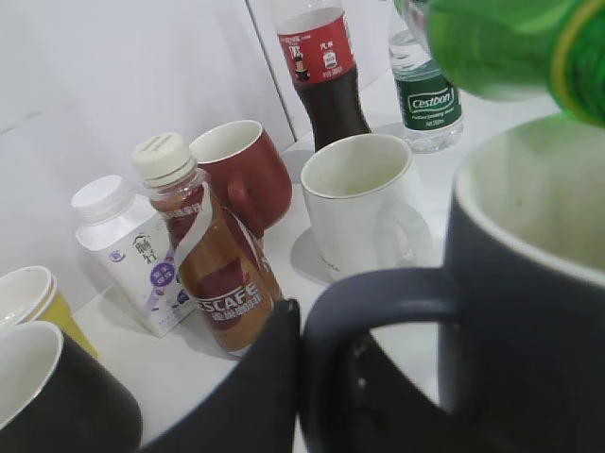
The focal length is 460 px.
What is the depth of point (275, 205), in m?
0.448
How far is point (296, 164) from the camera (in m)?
0.546
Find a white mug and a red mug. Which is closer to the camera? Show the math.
White mug: at (364, 202), depth: about 29.9 cm
Red mug: at (241, 170), depth: about 40.8 cm
Depths: 29.9 < 40.8
Closer: white mug
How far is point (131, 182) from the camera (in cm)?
44.9
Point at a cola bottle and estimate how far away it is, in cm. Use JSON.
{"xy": [326, 76], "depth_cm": 41.1}
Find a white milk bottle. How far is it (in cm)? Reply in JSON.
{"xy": [128, 249], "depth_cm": 33.5}
